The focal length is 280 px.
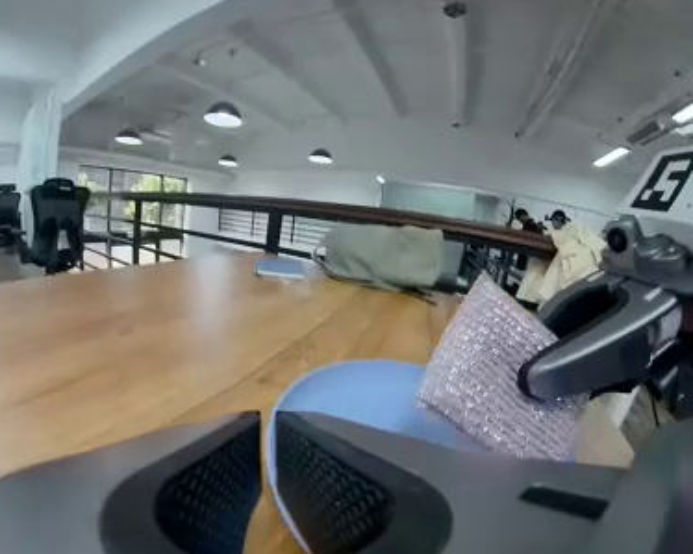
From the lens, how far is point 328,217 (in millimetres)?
1138

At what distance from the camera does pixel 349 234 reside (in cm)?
85.4

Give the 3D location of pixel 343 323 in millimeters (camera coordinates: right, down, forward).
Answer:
(-4, 83, 503)

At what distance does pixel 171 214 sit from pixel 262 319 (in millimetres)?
6614

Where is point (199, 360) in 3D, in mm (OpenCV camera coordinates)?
(-168, 100, 287)

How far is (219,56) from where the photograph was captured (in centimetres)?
344.4

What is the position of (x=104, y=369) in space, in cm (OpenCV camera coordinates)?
(-24.7, 10.2, 21.4)

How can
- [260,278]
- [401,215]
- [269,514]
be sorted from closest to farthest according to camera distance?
[269,514], [260,278], [401,215]

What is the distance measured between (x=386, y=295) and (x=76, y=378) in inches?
26.78

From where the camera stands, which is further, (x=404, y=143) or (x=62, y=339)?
(x=404, y=143)

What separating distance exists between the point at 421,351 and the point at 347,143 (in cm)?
671.0

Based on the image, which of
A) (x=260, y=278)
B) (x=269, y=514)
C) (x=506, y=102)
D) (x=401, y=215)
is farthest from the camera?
(x=506, y=102)

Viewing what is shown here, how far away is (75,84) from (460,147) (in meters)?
6.85

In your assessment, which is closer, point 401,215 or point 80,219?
point 401,215

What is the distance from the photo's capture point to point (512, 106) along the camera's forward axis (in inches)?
183.61

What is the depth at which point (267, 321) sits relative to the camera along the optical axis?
1.447ft

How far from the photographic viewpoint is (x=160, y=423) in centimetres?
18.2

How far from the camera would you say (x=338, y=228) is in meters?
0.88

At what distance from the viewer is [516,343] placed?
0.17 metres

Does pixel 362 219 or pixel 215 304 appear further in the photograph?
pixel 362 219

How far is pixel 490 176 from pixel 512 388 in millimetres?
6850

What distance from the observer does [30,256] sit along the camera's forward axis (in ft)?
4.22

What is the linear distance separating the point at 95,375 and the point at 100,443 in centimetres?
9.9
